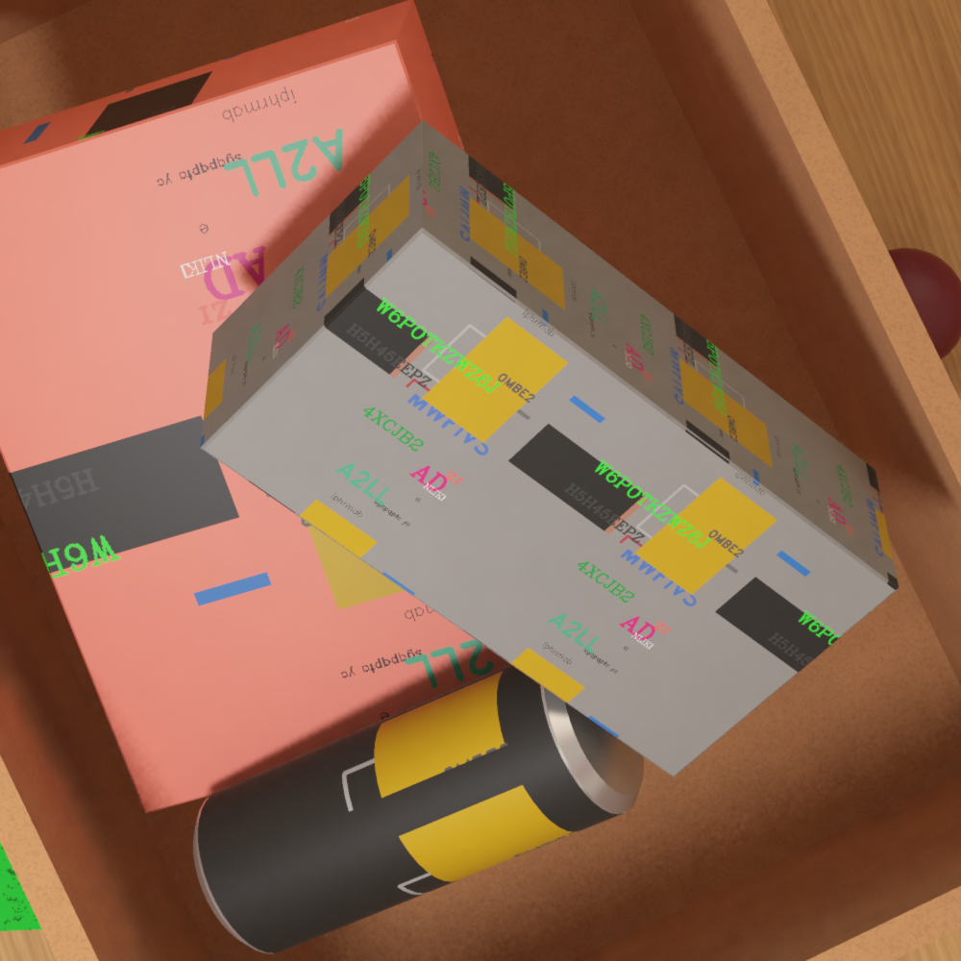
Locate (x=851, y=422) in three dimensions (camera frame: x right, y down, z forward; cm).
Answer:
(12.5, -2.0, 106.9)

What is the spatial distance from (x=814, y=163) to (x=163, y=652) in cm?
24.9

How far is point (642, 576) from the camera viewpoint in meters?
0.88

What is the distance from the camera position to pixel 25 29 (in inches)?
43.99

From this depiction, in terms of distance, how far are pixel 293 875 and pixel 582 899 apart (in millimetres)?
195

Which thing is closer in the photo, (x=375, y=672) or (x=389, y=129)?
(x=389, y=129)

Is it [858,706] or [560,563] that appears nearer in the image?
[560,563]

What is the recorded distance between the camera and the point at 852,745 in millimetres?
1117

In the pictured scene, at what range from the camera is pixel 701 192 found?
1.12m

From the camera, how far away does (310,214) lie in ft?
3.03

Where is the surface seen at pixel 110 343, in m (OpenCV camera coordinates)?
(-0.110, -0.041, 0.940)

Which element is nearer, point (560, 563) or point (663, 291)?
point (560, 563)

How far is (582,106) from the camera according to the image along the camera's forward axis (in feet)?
3.68

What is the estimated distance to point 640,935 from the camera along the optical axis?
109.8 centimetres

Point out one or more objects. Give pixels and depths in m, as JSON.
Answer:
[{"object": "box", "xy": [546, 455], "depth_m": 0.857}]

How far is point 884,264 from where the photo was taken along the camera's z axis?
35.53 inches

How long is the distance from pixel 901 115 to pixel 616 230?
0.11m

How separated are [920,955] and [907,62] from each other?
1.036ft
